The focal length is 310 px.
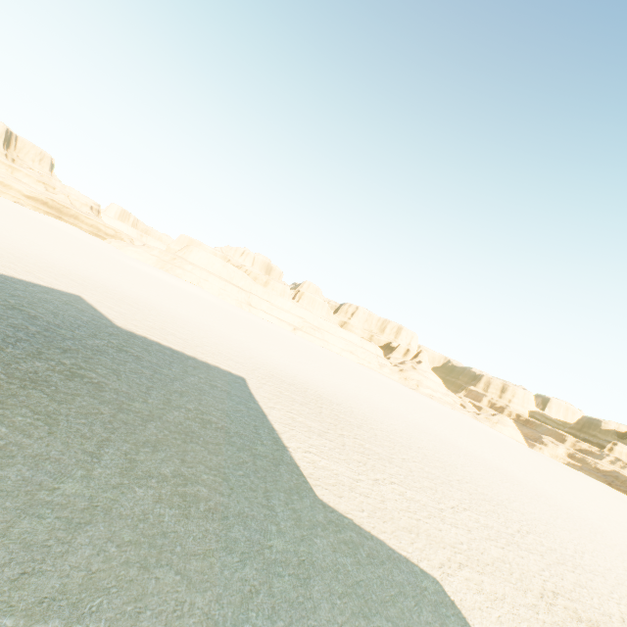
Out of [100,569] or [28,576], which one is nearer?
[28,576]

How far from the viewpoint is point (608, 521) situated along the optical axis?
27359 mm

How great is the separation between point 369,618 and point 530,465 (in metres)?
49.5

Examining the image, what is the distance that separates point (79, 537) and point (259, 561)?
9.05 feet

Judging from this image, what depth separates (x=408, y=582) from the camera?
6652 mm

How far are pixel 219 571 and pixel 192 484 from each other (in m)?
2.02

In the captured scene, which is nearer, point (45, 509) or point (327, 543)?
point (45, 509)

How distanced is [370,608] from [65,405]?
7.46 meters

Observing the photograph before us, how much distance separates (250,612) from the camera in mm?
4402

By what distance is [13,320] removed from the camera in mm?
10125

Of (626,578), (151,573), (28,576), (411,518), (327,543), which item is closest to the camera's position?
(28,576)

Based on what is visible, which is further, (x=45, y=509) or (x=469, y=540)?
(x=469, y=540)

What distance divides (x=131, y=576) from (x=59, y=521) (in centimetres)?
131

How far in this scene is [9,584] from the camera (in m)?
3.44

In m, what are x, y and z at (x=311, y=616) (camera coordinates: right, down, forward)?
(-0.04, 4.63, 4.79)

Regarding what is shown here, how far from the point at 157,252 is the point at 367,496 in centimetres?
8144

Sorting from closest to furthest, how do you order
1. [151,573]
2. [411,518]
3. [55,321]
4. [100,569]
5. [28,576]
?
1. [28,576]
2. [100,569]
3. [151,573]
4. [411,518]
5. [55,321]

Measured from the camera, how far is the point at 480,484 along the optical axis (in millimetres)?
18406

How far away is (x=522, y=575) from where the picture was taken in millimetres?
9477

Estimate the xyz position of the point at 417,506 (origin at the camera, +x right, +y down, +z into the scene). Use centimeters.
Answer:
(360, 668, 1082)

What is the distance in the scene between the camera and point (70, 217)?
76.6 m

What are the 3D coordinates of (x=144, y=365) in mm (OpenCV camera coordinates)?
(-6296, 1953, 11680)

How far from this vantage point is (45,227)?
1941 inches
